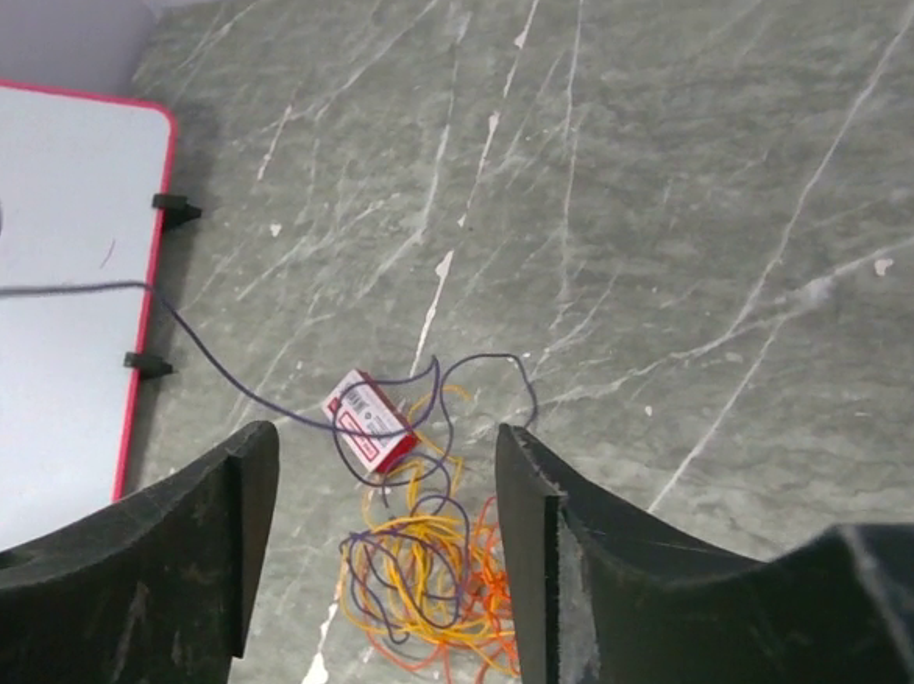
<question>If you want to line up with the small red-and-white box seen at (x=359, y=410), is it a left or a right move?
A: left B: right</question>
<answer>A</answer>
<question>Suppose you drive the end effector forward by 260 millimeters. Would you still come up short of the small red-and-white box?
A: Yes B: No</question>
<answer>B</answer>
